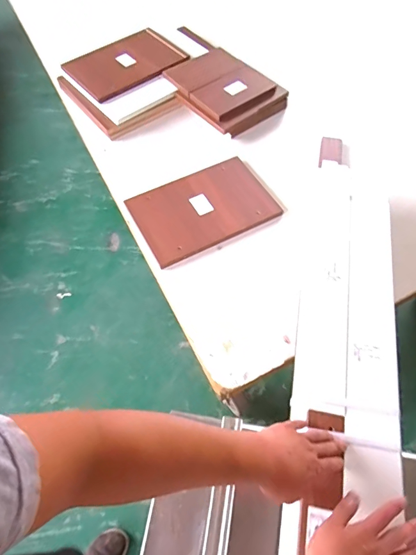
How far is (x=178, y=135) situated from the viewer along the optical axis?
3.748ft

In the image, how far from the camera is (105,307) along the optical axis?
5.438 ft

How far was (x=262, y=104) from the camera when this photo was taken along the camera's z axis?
116.6 cm

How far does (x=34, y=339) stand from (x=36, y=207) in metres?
0.689

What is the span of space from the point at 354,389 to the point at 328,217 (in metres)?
0.412

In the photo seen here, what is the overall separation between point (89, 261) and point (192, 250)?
931 millimetres

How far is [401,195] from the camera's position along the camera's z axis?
1047mm

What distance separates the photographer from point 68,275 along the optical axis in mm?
1677

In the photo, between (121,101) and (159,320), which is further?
(159,320)

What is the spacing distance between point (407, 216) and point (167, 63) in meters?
0.862

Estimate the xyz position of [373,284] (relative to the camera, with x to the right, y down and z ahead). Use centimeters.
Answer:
(32.5, 1.3, 75.8)

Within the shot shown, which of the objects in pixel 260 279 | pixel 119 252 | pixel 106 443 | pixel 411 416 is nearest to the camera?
pixel 106 443

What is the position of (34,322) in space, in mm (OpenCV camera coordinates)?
(-716, 187, 1596)

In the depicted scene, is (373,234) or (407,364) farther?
(407,364)

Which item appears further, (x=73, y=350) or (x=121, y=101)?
(x=73, y=350)

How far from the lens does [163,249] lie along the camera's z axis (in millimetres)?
923

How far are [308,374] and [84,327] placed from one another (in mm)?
1156

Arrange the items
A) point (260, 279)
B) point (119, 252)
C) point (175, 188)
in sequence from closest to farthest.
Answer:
point (260, 279), point (175, 188), point (119, 252)

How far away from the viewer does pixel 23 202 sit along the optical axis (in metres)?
1.921

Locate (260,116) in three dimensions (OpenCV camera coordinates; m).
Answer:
(0.161, -0.494, 1.189)

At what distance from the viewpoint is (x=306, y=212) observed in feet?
3.153

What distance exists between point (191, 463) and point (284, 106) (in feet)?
3.881

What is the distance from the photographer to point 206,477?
407mm
